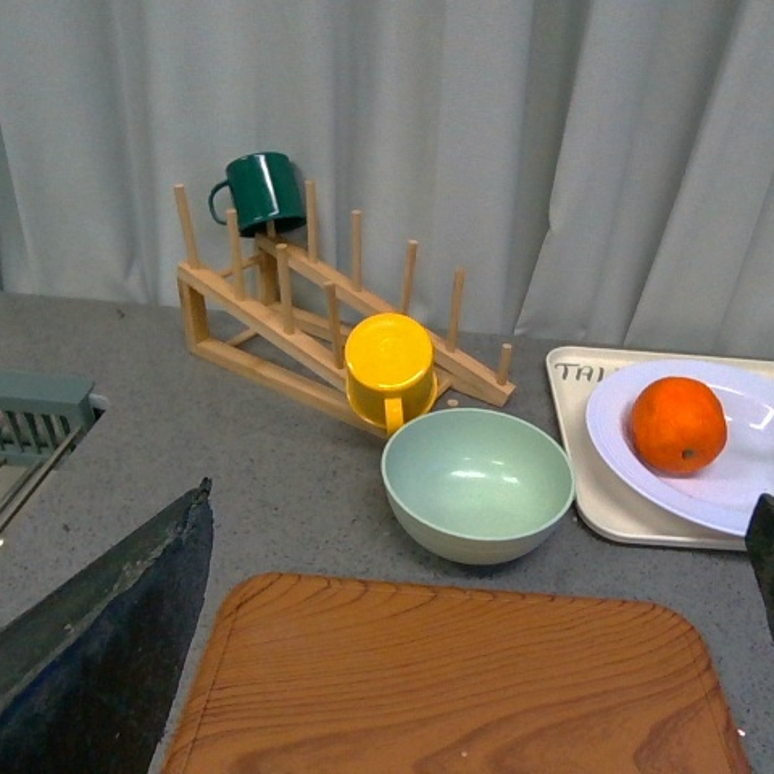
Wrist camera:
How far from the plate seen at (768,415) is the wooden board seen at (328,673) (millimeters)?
Approx. 495 mm.
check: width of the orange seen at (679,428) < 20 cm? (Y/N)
Y.
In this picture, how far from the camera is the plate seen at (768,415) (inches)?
Approx. 24.8 in.
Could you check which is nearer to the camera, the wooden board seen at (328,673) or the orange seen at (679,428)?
The wooden board.
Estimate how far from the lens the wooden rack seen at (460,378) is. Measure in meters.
Approx. 0.632 m.
